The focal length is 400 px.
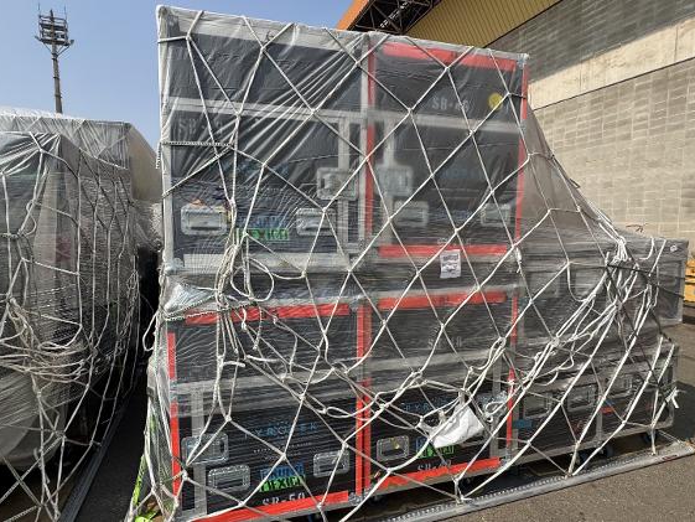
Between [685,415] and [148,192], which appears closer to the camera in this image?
[685,415]

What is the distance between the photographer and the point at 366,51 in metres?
2.15

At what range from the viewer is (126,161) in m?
3.93

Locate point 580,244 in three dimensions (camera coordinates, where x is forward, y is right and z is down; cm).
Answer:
(276, 150, -10)

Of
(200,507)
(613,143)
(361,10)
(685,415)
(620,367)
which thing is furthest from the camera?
(361,10)

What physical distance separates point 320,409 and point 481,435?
1.07 metres

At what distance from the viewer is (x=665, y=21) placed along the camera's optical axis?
317 inches

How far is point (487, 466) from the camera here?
2.59 metres

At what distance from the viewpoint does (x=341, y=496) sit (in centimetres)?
225

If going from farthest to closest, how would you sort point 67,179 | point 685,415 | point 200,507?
1. point 685,415
2. point 67,179
3. point 200,507

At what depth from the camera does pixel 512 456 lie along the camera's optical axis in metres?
2.68

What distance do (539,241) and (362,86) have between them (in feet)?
4.82

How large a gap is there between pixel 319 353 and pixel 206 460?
2.52ft

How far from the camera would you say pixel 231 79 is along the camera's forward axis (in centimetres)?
193

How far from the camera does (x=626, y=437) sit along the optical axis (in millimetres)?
3405

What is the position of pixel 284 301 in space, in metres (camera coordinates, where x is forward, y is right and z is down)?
(2.04, -0.33, 0.21)

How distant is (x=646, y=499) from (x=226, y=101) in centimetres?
337

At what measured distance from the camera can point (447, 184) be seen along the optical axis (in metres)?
2.37

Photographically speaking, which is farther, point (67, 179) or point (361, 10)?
point (361, 10)

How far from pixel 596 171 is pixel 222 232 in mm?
10355

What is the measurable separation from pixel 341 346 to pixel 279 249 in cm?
62

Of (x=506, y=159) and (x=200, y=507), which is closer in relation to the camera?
(x=200, y=507)

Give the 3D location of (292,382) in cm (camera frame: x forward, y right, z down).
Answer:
(208, -29, 63)
